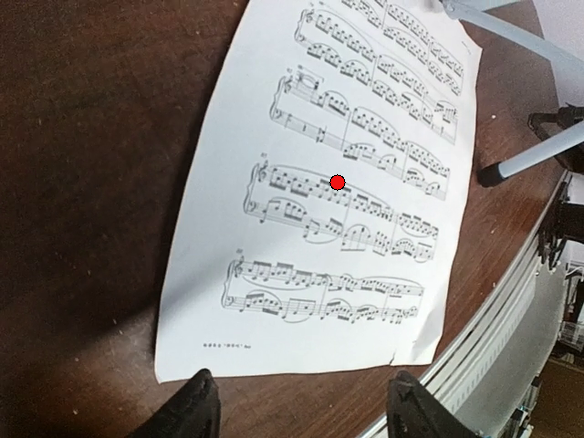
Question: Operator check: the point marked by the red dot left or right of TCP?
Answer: right

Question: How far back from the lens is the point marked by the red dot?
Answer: approximately 16.5 cm

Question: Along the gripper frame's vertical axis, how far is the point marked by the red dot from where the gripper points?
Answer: up by 4.2 cm

